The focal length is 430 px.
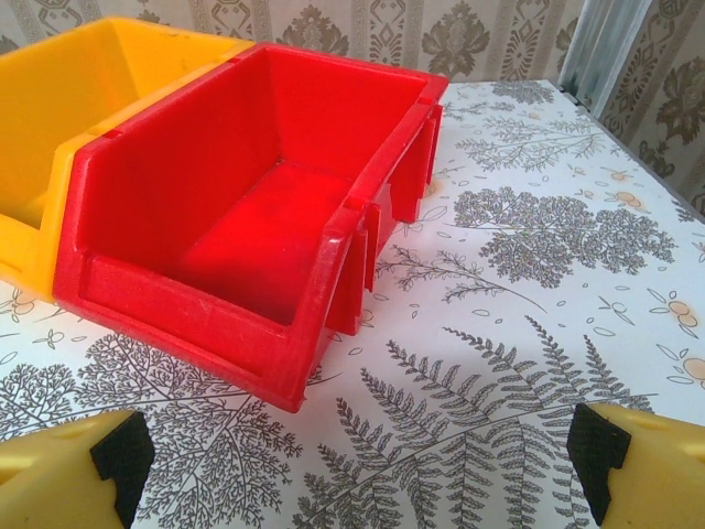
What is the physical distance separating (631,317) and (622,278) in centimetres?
2.8

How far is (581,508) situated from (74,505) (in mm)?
163

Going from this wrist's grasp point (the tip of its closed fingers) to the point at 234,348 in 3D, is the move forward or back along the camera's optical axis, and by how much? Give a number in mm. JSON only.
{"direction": "forward", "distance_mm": 65}

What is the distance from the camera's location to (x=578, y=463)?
9.2 centimetres

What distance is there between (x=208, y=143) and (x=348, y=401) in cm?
15.4

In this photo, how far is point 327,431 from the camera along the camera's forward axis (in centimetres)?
17.5

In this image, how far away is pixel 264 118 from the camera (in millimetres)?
275

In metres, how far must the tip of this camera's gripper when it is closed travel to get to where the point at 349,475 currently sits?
0.08

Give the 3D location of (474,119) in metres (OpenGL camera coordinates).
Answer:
(0.100, 0.122, -0.361)

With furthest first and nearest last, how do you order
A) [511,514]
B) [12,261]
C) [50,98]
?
[50,98], [12,261], [511,514]

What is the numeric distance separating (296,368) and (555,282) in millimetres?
157

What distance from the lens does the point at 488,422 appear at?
0.586ft

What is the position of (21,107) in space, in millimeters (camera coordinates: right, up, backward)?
(-197, 92, -250)

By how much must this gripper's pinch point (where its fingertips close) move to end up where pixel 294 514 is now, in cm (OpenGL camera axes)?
(-2.3, -5.4, -6.0)

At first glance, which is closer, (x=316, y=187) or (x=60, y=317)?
(x=60, y=317)

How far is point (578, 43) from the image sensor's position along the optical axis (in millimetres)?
428

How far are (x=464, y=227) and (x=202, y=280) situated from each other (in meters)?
0.16

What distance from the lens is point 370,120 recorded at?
26.2 cm

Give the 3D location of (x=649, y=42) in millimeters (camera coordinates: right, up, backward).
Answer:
(267, 202, -387)

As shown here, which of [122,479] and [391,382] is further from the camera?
[391,382]

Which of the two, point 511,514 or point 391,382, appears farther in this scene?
point 391,382

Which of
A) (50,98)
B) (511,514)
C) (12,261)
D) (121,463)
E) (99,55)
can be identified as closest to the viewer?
(121,463)

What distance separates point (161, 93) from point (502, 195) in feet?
0.70

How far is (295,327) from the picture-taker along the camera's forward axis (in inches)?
5.88

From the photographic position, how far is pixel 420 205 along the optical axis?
11.00 inches

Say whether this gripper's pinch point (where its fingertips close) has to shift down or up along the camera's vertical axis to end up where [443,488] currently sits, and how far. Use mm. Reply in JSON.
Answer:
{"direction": "down", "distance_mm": 49}

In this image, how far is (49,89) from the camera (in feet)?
0.86
